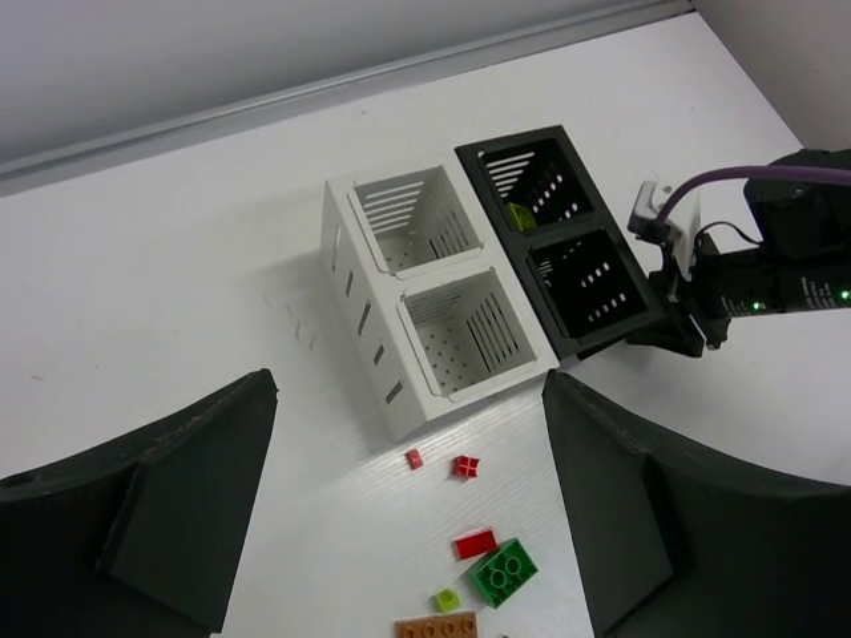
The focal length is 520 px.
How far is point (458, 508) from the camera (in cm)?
44.8
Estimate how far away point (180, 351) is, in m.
0.437
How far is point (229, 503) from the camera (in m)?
0.117
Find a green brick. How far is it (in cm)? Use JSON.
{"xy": [503, 570], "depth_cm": 42.2}
